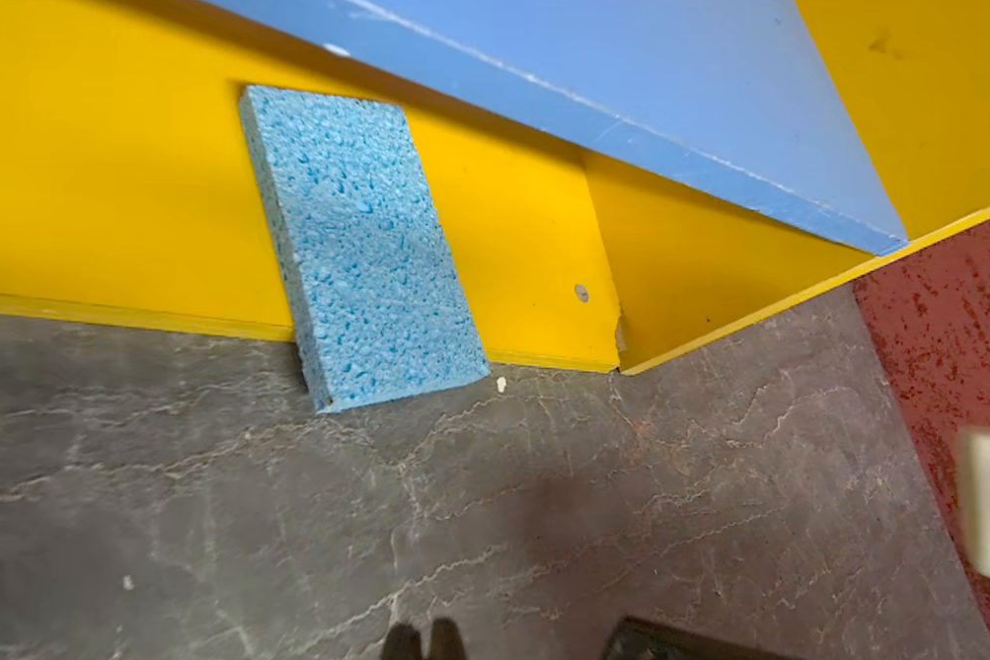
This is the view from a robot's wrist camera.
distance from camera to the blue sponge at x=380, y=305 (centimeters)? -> 25.0
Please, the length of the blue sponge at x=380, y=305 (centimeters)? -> 12.0
